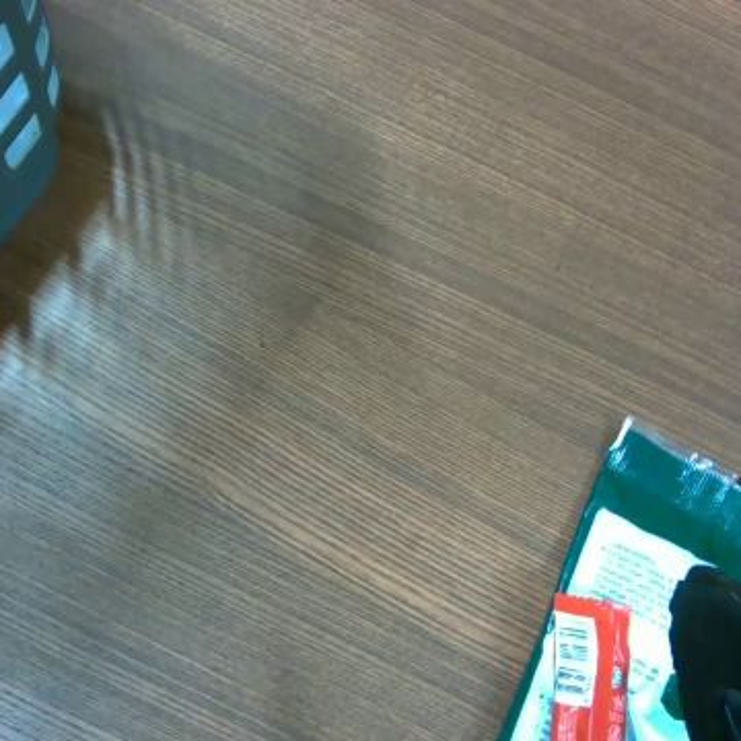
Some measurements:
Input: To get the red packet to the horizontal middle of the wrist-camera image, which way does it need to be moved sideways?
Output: left
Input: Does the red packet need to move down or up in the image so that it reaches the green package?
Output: up
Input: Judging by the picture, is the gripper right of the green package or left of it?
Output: left
